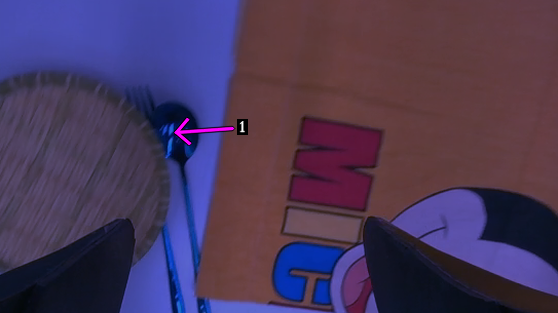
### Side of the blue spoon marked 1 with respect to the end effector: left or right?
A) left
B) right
A

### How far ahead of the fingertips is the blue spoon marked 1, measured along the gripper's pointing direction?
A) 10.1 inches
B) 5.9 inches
B

